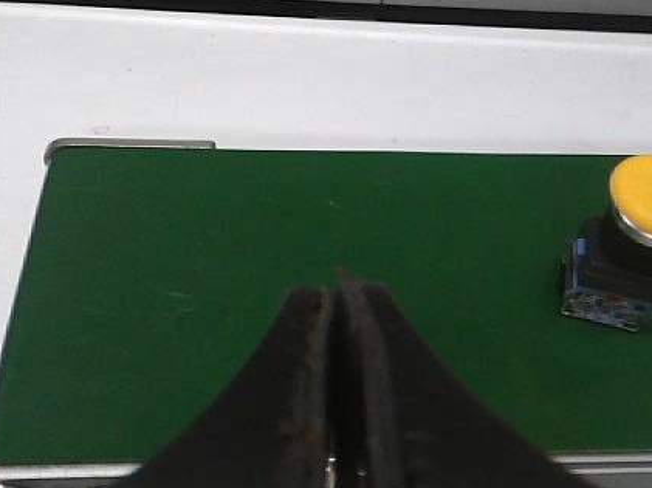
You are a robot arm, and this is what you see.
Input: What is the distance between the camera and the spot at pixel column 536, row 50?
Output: 53.2 cm
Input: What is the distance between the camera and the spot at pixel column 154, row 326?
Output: 31.2 cm
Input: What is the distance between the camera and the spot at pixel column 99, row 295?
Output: 31.8 cm
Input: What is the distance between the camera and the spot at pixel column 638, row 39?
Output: 54.8 cm
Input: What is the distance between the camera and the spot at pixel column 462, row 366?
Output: 31.2 cm
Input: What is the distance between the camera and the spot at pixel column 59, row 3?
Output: 52.3 cm
